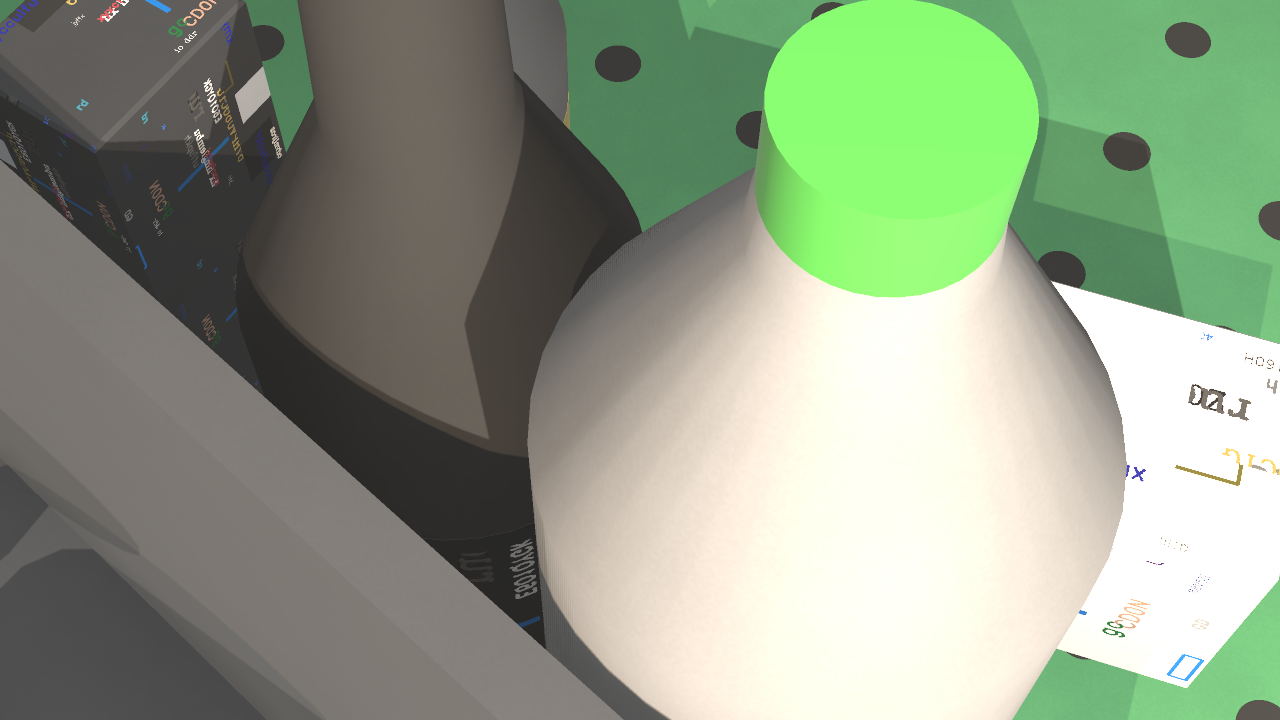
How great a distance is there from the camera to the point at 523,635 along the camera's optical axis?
26.3 centimetres

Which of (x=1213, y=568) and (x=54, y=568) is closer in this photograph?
(x=1213, y=568)

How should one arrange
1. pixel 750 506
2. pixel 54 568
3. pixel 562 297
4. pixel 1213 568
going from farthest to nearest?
pixel 54 568 > pixel 1213 568 > pixel 562 297 > pixel 750 506

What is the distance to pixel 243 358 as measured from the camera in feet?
1.397

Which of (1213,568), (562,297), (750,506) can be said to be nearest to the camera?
(750,506)

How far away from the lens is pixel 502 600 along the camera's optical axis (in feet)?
1.233

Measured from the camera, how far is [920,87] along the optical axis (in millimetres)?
198

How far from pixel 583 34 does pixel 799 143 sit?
1.355 feet

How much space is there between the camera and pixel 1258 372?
0.448m

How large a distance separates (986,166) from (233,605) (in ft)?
0.752

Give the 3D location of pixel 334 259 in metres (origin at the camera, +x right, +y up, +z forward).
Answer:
(-0.050, 0.016, 0.294)

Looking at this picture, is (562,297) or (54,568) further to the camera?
(54,568)

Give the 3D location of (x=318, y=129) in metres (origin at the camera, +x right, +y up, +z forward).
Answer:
(-0.051, 0.036, 0.286)

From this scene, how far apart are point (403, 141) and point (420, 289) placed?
0.030 metres

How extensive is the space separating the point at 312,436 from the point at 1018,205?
30.7cm

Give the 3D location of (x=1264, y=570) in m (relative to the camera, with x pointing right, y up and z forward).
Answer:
(0.146, -0.049, 0.422)

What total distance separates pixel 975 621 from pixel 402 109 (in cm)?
11.0

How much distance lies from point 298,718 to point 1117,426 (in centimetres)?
23.4

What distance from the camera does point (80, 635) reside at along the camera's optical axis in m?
0.490

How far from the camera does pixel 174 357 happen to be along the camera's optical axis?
0.284 m

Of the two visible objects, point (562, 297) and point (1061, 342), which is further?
point (562, 297)

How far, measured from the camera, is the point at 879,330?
0.209 meters

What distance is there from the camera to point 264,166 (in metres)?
0.389
